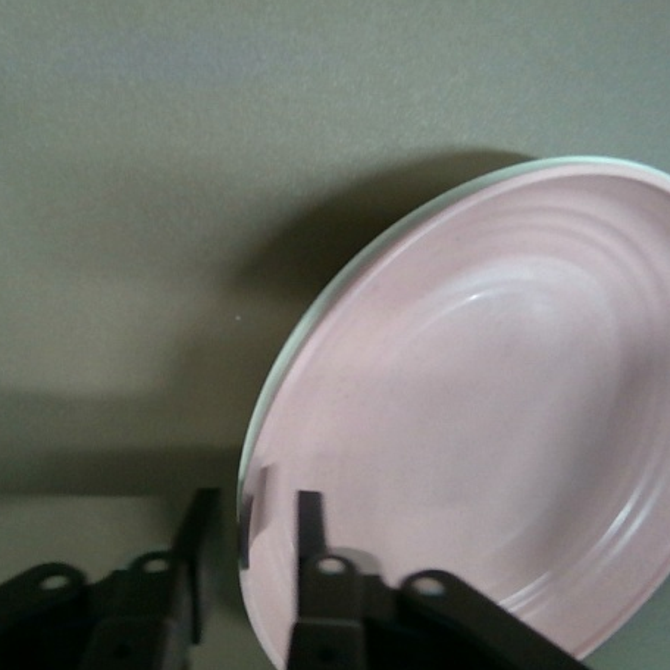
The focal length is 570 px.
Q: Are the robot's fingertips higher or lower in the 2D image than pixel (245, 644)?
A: higher
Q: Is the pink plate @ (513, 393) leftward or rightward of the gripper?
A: right
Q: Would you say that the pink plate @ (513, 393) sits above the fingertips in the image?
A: yes
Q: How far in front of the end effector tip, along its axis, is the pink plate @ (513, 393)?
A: 24 millimetres
